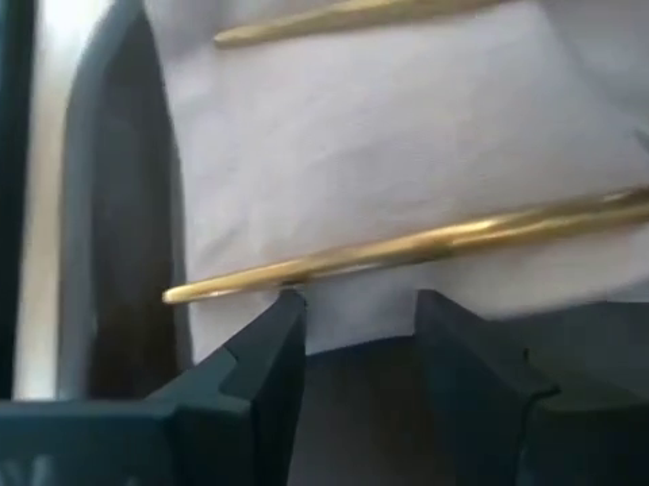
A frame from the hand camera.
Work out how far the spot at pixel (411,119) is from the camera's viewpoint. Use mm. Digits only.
113
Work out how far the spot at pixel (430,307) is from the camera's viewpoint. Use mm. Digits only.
98
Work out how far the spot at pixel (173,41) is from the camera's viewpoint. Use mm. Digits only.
136
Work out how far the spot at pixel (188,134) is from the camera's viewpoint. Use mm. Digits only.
132
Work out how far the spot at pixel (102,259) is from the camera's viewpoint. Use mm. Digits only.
132
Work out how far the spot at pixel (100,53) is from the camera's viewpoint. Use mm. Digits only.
147
